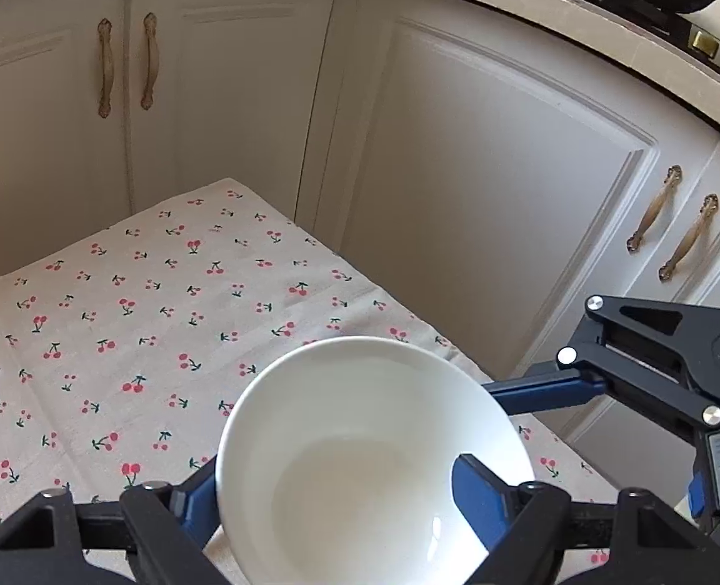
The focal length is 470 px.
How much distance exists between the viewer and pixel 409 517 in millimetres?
155

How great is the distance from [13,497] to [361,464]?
0.726ft

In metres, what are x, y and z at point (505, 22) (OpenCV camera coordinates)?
(0.198, -0.379, 0.544)

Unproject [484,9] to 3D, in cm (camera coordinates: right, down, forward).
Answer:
(17.4, -40.4, 55.4)

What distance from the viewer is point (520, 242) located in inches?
27.27

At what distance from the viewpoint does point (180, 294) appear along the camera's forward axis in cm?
35.0

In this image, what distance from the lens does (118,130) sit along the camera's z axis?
569 millimetres

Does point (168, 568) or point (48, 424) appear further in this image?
point (48, 424)

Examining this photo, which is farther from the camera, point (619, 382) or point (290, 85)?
point (290, 85)

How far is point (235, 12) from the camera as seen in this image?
0.588m

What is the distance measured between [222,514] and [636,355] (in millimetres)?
158

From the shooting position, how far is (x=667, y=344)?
0.142 meters

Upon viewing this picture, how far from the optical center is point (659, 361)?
148 millimetres

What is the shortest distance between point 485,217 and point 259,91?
42.6cm

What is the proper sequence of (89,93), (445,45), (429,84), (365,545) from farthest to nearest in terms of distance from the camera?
(429,84) → (445,45) → (89,93) → (365,545)

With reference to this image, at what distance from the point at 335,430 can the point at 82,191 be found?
606 millimetres

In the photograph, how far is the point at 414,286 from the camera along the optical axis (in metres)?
0.880

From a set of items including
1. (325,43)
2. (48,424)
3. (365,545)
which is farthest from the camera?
(325,43)

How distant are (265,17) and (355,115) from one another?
0.809ft

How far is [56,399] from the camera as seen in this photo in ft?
0.846

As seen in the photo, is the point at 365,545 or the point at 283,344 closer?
the point at 365,545

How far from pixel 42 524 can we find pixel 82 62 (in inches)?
23.41

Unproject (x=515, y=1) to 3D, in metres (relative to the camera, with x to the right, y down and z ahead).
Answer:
(0.193, -0.371, 0.478)
